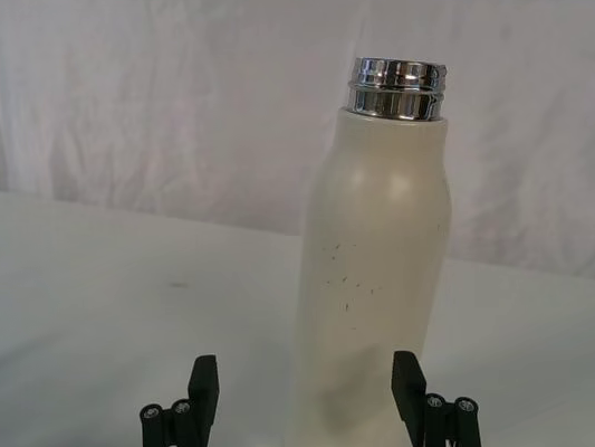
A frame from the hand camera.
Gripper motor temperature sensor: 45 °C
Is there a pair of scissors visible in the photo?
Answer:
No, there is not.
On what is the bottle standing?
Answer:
The bottle is standing on a white surface.
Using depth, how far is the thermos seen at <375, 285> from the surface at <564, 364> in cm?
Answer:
26.1 centimetres
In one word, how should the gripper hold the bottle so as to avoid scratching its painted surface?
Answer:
Gently
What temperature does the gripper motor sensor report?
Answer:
The gripper motor sensor reports a temperature of 45 °C.
